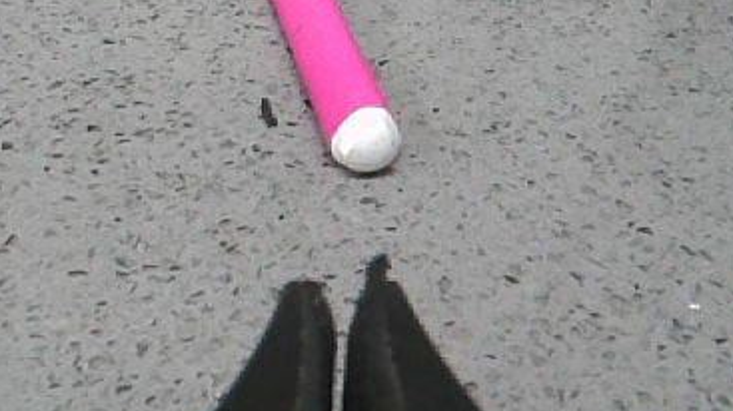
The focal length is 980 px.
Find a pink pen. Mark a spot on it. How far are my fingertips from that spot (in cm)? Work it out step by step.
Where the fingertips would meet: at (341, 351), depth: about 11.6 cm
Pink pen: at (314, 24), depth: about 23.6 cm
Ahead = object depth - fingertip depth = 23.6 - 11.6 = 12.0 cm
Right of the fingertips: about -0.7 cm
Down from the fingertips: about -4.4 cm
Distance = sqrt(ahead^2 + right^2 + down^2) = sqrt(12.0^2 + (-0.7)^2 + (-4.4)^2) = 12.8 cm
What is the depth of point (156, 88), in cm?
22.9
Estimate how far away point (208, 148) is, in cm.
21.3
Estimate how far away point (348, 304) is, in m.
0.105
